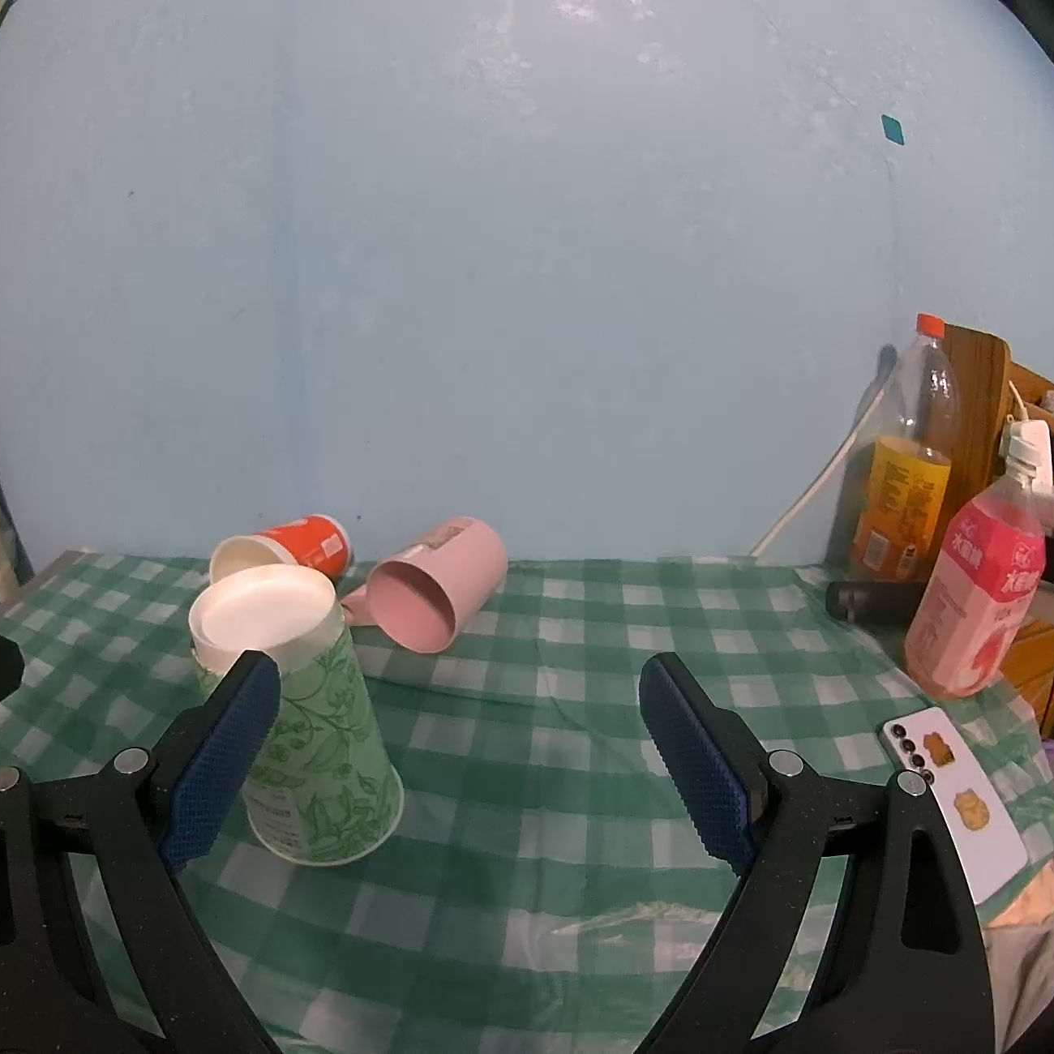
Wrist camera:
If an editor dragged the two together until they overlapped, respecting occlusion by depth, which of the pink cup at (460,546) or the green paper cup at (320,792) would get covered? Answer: The pink cup.
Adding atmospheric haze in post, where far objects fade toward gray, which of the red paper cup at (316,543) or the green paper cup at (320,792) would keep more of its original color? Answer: The green paper cup.
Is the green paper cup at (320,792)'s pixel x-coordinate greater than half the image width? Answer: No.
